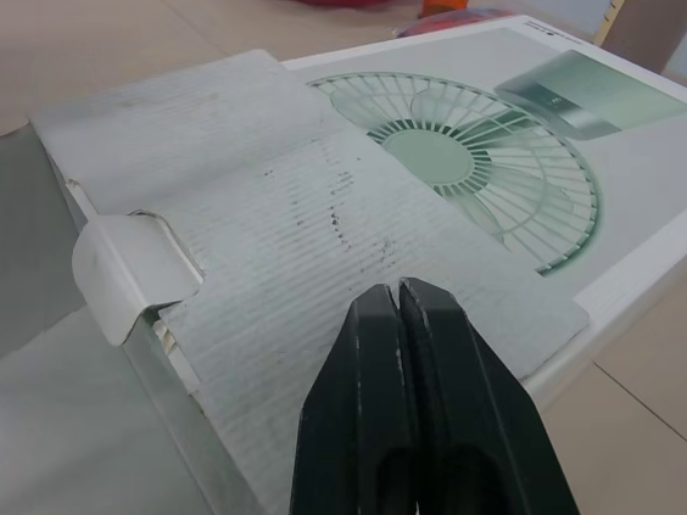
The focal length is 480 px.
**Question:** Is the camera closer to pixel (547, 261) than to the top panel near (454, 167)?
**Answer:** Yes.

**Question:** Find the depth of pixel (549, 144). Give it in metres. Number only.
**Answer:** 0.170

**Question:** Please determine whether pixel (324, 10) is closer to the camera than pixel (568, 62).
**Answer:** No.

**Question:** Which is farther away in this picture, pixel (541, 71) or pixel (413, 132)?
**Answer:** pixel (541, 71)

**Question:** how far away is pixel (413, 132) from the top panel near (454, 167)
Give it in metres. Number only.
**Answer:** 0.022

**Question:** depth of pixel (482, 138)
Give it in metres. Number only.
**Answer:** 0.168

